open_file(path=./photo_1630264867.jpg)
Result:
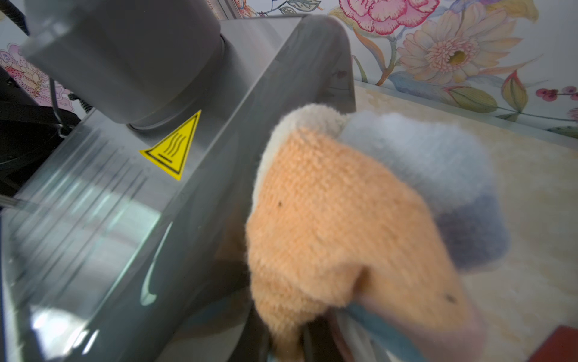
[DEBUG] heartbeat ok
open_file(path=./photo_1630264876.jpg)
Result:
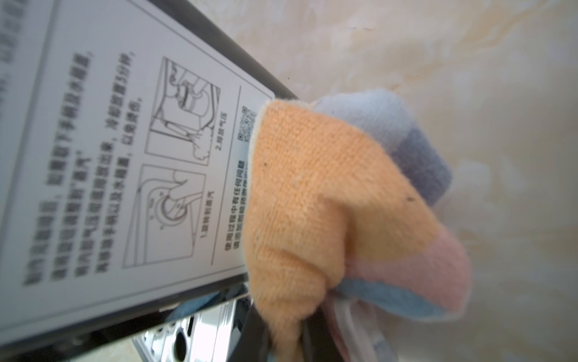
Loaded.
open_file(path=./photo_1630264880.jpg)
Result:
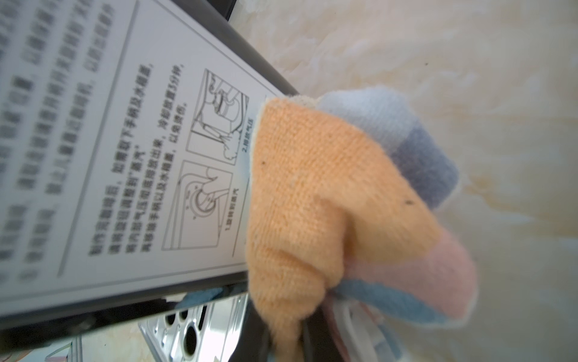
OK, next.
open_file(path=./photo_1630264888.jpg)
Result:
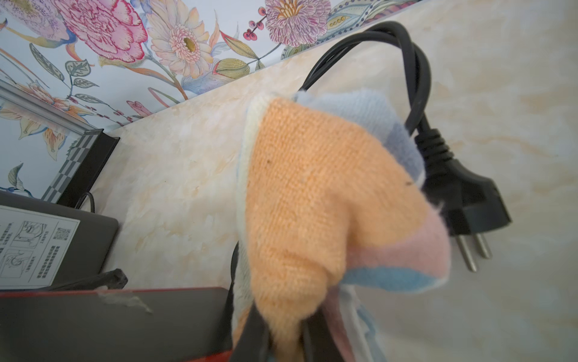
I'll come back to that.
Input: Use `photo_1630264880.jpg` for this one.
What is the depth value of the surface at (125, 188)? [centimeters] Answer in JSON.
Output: {"value_cm": 5.9}
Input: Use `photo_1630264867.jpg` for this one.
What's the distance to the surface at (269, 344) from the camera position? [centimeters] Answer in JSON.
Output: {"value_cm": 6.5}
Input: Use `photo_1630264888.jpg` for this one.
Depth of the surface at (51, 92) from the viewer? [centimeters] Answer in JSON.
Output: {"value_cm": 45.0}
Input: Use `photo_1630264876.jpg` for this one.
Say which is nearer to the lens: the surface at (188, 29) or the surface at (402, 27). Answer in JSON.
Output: {"value": "surface at (188, 29)"}
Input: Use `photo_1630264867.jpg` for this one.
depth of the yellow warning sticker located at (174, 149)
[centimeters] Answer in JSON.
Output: {"value_cm": 8.6}
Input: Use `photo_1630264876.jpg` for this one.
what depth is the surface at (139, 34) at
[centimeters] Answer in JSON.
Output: {"value_cm": 5.7}
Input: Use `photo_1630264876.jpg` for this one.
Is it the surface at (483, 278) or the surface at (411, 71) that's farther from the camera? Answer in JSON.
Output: {"value": "surface at (411, 71)"}
